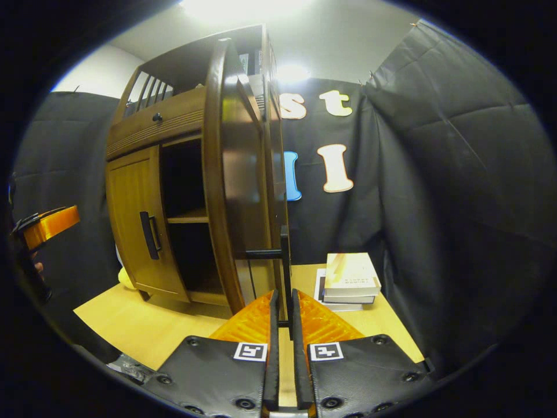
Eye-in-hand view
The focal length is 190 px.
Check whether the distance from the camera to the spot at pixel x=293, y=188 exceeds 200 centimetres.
No
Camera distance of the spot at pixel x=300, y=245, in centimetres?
About 107.1 centimetres
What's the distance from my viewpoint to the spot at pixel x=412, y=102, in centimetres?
About 52.4 centimetres
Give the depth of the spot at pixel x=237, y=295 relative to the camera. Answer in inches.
About 4.3 inches
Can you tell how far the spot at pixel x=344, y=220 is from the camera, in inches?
About 41.1 inches
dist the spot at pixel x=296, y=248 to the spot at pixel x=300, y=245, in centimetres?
About 3.2 centimetres
